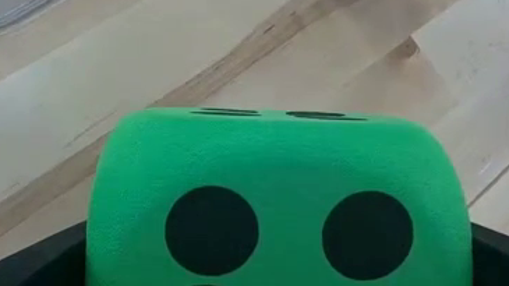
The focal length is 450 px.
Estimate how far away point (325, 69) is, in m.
0.22
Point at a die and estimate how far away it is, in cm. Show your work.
Location: (278, 272)
Endpoints: (87, 254), (470, 254)
Span in the image = 470 - 87 = 383 px
True span ≈ 7.3 cm
Depth = focal length · true span / span in the image = 450 · 7.3 / 383 = 8.6 cm
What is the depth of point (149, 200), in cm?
8.1
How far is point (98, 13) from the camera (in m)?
0.21
